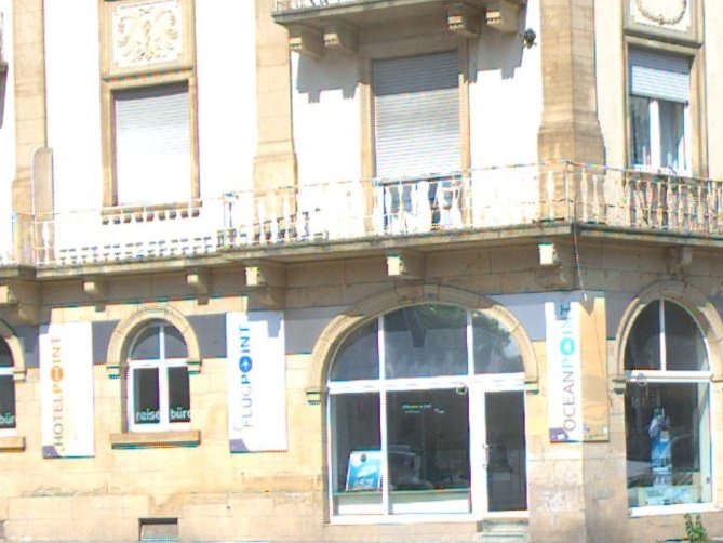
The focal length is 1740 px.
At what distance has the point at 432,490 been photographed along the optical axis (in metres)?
30.6

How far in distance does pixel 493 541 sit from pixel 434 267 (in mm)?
4257

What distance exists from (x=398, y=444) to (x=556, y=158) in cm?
835

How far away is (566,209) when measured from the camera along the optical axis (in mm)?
26079

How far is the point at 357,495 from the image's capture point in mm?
28922

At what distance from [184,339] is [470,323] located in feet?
17.3

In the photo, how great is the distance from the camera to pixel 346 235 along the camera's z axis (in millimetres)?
28873

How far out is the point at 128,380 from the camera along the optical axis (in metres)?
30.9

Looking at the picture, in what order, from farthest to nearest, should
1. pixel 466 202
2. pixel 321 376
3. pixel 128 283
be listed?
pixel 128 283 → pixel 321 376 → pixel 466 202

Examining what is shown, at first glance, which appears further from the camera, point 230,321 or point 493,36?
point 230,321

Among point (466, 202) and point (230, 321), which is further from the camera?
point (230, 321)

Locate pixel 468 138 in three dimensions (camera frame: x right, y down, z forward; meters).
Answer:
(1.70, -2.00, 27.93)

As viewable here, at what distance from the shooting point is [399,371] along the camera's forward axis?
93.4 ft

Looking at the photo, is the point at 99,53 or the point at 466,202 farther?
the point at 99,53

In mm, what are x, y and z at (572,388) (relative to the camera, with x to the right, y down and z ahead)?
(3221, 1707, 26714)

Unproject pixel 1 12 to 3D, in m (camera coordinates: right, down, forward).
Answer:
(-6.30, -4.34, 32.64)

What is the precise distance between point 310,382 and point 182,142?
4.79 meters

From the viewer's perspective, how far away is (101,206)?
1236 inches

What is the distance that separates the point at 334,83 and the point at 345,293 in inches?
130

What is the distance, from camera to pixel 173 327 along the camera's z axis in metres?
30.5

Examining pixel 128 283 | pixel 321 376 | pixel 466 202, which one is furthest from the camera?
pixel 128 283

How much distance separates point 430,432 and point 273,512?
225 inches

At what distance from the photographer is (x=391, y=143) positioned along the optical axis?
2879 cm
